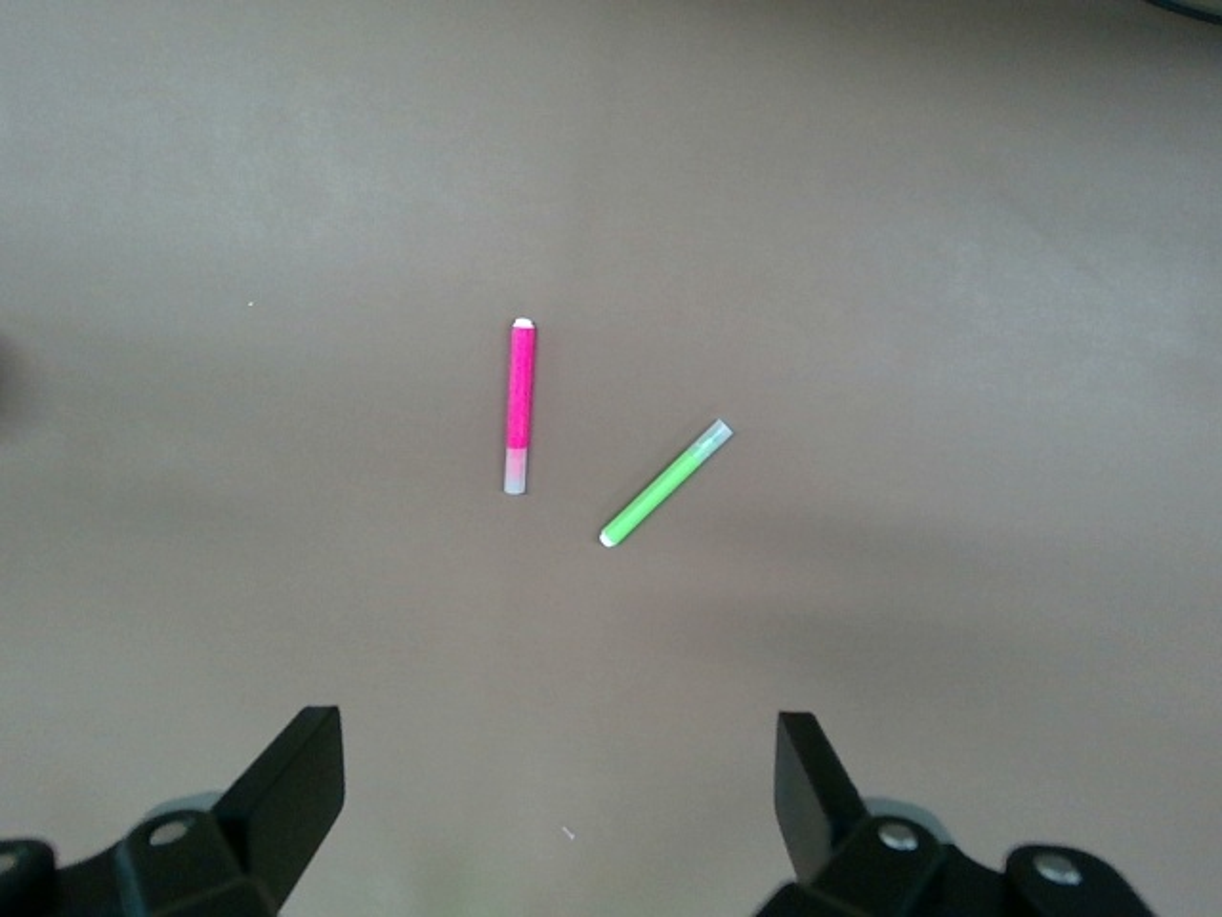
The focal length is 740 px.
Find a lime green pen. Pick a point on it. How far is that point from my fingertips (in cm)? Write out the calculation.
Where the fingertips would meet: at (567, 730), depth: about 16.4 cm
Lime green pen: at (680, 469), depth: about 56.7 cm
Forward = object depth - fingertip depth = 56.7 - 16.4 = 40.3 cm
Right of the fingertips: about 6.0 cm
Down from the fingertips: about -5.4 cm
Straight-line distance = sqrt(forward^2 + right^2 + down^2) = sqrt(40.3^2 + 6.0^2 + (-5.4)^2) = 41.1 cm
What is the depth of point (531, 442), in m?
0.572
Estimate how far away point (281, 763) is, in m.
0.125
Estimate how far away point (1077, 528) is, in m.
0.593
